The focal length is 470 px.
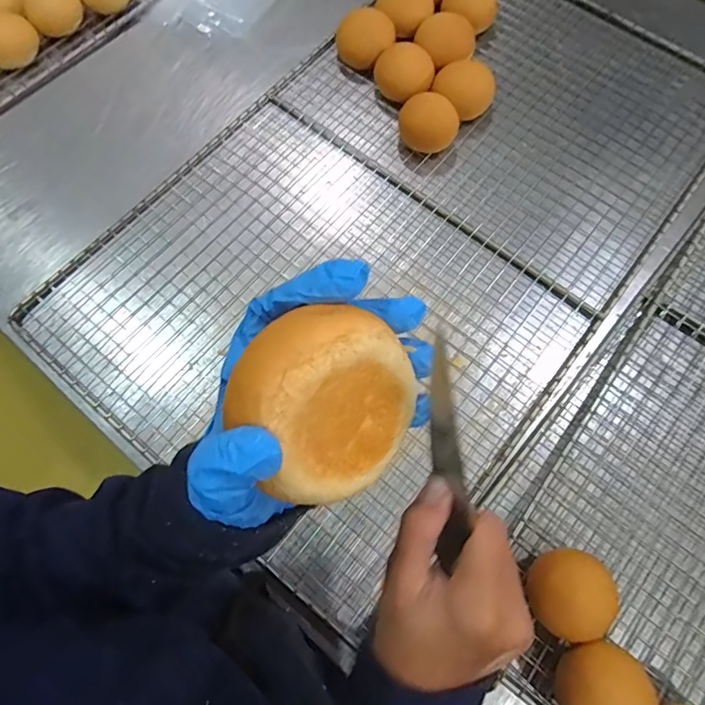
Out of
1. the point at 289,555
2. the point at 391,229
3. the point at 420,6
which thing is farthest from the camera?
the point at 420,6

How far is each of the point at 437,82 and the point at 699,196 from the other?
1.215 feet

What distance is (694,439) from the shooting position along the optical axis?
510 millimetres

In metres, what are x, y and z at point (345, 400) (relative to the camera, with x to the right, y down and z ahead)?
(-0.002, 0.018, 0.175)

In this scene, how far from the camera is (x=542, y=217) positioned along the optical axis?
0.594 metres

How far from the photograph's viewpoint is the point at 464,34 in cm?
64.4

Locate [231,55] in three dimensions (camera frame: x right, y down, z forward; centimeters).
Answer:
(-17.6, -43.2, 68.2)

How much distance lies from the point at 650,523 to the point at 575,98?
1.834ft

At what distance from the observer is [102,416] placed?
50.6 cm

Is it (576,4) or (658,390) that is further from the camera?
(576,4)

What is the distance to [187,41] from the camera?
0.688 m

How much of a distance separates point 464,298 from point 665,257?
251 mm

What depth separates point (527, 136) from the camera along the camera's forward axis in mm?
634

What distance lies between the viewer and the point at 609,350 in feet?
1.765

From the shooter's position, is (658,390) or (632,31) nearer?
(658,390)

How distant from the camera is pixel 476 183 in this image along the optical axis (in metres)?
0.611

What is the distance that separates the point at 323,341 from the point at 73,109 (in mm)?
689

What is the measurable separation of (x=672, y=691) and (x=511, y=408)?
0.952 feet

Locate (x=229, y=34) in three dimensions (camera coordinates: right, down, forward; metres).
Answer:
(-0.181, -0.468, 0.691)

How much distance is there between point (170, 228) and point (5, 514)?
40.3 centimetres

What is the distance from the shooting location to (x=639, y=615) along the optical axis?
0.456 m

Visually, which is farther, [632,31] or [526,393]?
[632,31]

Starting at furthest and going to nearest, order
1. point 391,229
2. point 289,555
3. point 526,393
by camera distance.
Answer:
point 391,229
point 526,393
point 289,555
